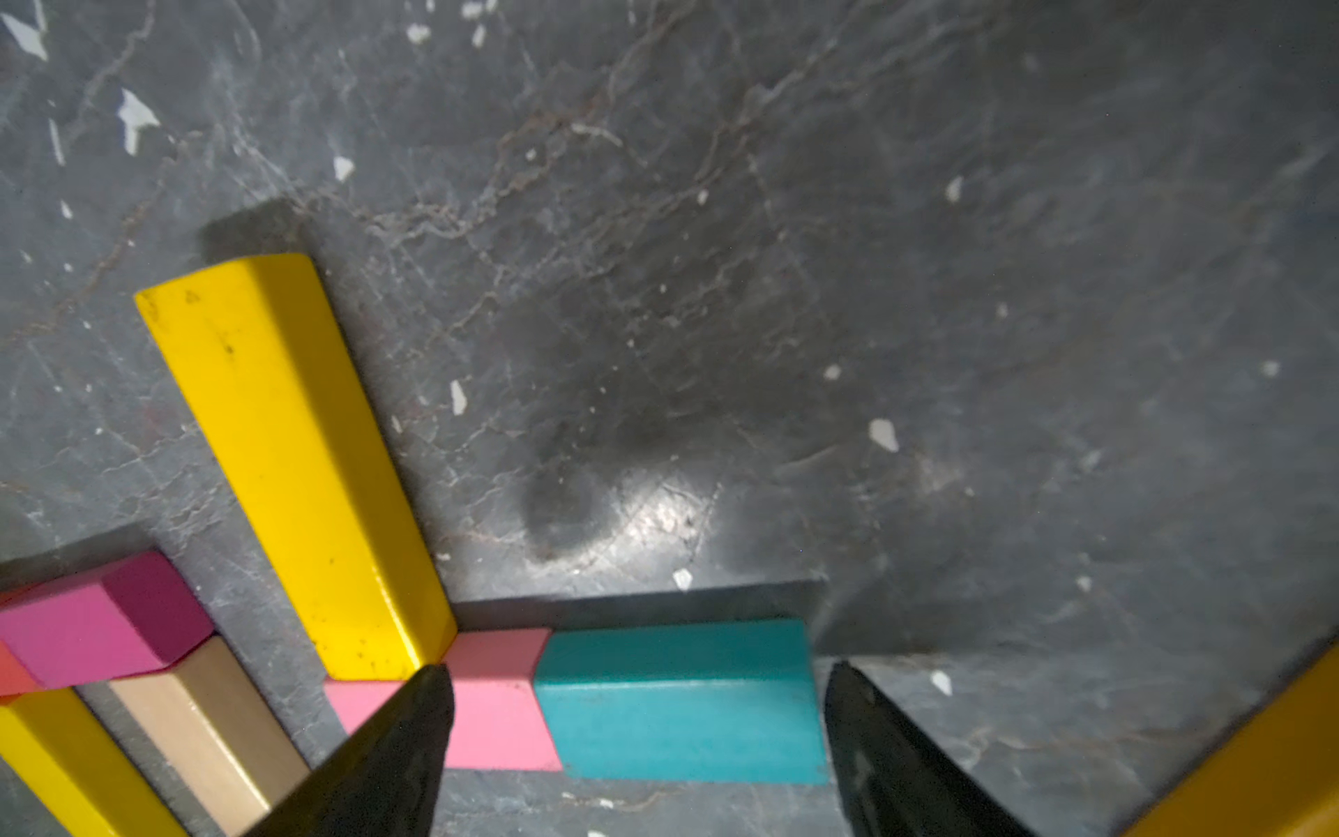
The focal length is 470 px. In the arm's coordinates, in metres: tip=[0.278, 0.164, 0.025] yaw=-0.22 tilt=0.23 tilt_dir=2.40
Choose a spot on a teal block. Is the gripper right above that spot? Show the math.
Teal block: at (681, 703)
Going straight down, the gripper lands at: (654, 675)
Gap right in the image ~ 0.005 m
Gap up in the image ~ -0.004 m
Image right, in the arm's axes = (cos(yaw), sin(yaw)) = (cos(-0.22), sin(-0.22)) = (0.976, -0.218)
Image up, in the arm's axes = (-sin(yaw), cos(yaw)) = (0.218, 0.976)
Move = gap right * image right + gap up * image up = 0.005 * (0.976, -0.218) + (-0.004) * (0.218, 0.976) = (0.004, -0.005) m
New position = tip + move = (0.278, 0.164) + (0.004, -0.005) = (0.282, 0.159) m
Distance to move = sqrt(0.004**2 + (-0.005)**2) = 0.006 m
Lined up (within 0.02 m)? 0.006 < 0.02, so yes
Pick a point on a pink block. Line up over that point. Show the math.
Pink block: at (499, 724)
Going straight down, the gripper lands at: (654, 675)
Gap right in the image ~ -0.038 m
Gap up in the image ~ -0.022 m
Image right, in the arm's axes = (cos(yaw), sin(yaw)) = (cos(-0.22), sin(-0.22)) = (0.976, -0.218)
Image up, in the arm's axes = (-sin(yaw), cos(yaw)) = (0.218, 0.976)
Move = gap right * image right + gap up * image up = -0.038 * (0.976, -0.218) + (-0.022) * (0.218, 0.976) = (-0.042, -0.013) m
New position = tip + move = (0.278, 0.164) + (-0.042, -0.013) = (0.236, 0.151) m
Distance to move = sqrt((-0.042)**2 + (-0.013)**2) = 0.044 m
Lined up already (within 0.02 m)? 0.044 >= 0.02, so no
